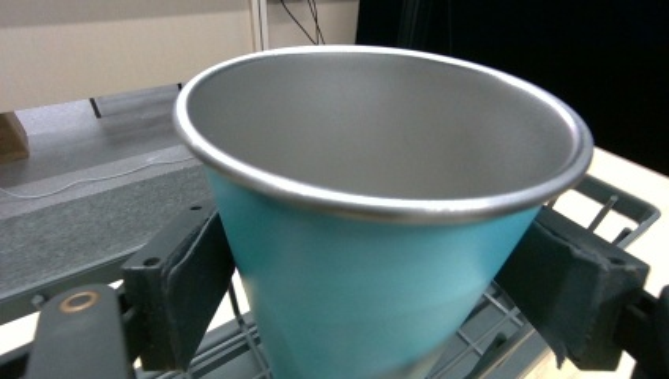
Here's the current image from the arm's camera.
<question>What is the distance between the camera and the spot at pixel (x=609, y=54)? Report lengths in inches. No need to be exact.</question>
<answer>Depth: 26 in.</answer>
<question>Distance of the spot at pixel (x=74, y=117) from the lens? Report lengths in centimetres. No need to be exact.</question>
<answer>It's roughly 174 cm from the lens.</answer>
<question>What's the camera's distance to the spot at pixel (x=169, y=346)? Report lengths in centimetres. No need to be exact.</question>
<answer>I'd estimate 7 cm.</answer>
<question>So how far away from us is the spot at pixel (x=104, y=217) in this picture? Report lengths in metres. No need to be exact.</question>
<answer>1.19 m.</answer>
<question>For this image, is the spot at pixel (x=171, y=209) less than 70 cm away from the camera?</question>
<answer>no</answer>
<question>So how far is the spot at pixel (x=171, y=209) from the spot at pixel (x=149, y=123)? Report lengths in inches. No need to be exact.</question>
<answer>That's roughly 29 in.</answer>
